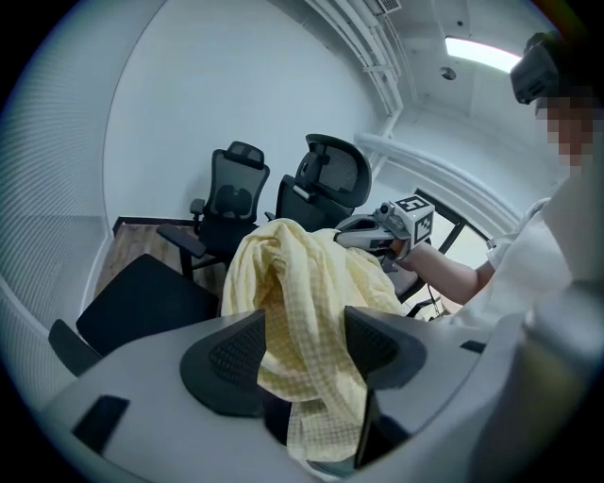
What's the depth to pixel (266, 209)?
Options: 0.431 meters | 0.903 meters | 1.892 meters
1.892 meters
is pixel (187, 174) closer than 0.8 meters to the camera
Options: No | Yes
No
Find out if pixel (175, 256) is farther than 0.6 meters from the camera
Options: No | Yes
Yes
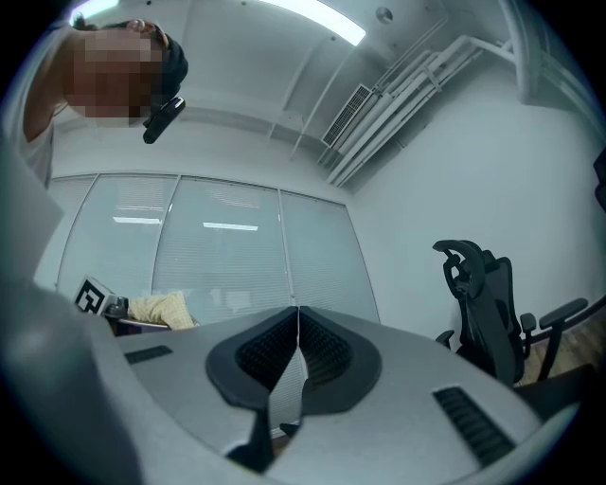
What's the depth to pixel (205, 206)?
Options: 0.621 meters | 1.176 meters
1.176 meters
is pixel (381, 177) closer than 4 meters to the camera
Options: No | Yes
Yes
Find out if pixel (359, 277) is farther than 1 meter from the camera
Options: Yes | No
Yes
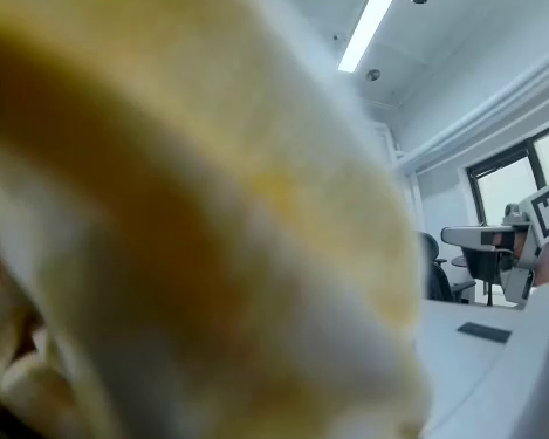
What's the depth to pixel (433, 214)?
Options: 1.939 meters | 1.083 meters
1.939 meters
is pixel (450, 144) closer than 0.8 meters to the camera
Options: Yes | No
No
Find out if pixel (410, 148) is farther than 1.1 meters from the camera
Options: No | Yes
Yes
